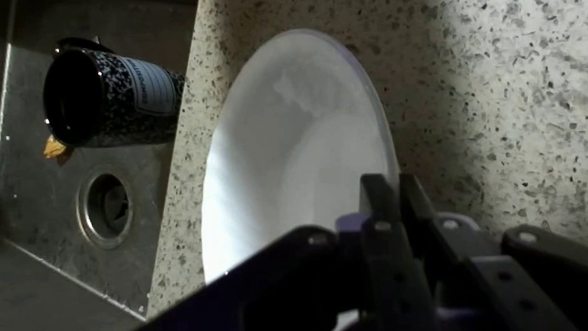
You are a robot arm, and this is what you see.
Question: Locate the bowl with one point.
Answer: (294, 146)

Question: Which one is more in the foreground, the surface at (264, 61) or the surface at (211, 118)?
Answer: The surface at (264, 61).

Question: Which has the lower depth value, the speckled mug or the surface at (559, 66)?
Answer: The surface at (559, 66).

